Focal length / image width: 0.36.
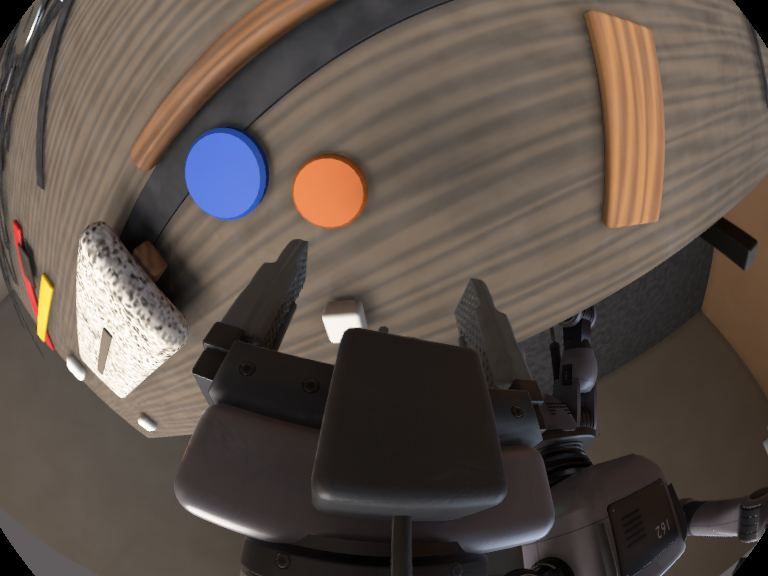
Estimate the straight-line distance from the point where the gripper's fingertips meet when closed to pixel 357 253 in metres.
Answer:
0.105

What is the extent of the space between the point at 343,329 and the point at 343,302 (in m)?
0.028

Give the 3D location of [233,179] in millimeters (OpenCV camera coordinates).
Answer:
(-132, -95, 201)

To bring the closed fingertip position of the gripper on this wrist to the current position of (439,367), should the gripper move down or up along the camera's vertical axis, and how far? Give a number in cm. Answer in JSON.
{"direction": "down", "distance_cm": 2.1}

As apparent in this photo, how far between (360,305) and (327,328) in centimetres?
4.2

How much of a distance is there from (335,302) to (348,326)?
3.0cm

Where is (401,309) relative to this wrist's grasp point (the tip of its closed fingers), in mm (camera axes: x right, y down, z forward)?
(17, 28, 132)

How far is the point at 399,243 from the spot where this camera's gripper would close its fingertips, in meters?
0.098

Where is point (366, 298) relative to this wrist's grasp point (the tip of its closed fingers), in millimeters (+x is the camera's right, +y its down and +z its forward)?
(-20, 16, 126)

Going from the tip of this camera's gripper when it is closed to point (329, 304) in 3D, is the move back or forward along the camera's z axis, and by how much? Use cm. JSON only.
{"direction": "forward", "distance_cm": 12.2}

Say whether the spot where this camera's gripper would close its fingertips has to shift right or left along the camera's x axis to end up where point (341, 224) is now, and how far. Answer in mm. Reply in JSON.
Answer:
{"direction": "left", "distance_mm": 38}

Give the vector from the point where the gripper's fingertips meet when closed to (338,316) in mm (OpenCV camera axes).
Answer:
(-46, 33, 106)

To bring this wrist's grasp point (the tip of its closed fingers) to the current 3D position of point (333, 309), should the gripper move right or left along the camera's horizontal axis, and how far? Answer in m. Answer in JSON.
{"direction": "left", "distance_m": 0.053}

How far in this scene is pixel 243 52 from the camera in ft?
0.424

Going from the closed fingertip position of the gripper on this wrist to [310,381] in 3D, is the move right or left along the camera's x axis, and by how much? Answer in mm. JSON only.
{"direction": "left", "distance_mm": 21}

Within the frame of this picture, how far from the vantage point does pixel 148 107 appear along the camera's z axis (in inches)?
6.41

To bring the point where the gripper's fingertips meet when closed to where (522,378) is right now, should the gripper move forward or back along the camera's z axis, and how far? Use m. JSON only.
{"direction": "back", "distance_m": 0.063}

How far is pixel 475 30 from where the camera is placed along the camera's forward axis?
0.451 ft

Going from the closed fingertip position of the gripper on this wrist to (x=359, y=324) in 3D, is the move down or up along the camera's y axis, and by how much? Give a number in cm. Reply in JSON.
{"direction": "down", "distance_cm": 4.2}

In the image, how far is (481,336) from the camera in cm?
12.3
